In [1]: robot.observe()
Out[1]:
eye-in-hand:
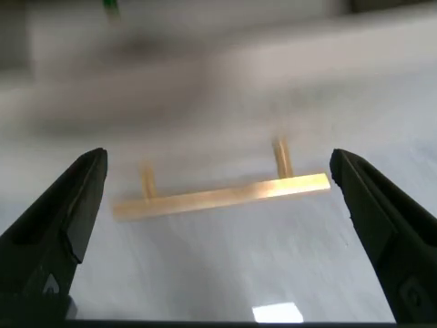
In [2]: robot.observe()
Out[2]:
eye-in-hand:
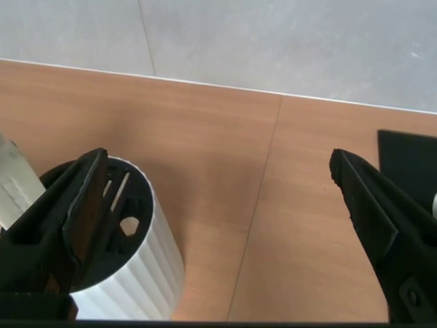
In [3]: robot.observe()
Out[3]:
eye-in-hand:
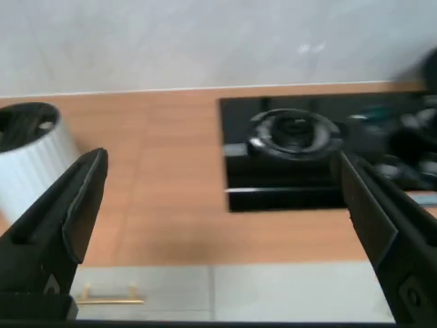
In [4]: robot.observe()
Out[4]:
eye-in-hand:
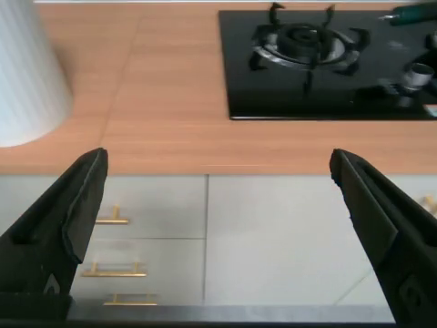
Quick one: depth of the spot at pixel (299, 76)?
0.584 m
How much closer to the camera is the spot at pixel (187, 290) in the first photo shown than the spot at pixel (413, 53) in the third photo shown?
0.298 m
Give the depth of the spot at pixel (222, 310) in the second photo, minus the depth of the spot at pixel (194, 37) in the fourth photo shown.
-0.258 m
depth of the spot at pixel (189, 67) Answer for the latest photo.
0.586 m
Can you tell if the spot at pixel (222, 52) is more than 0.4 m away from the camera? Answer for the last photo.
yep
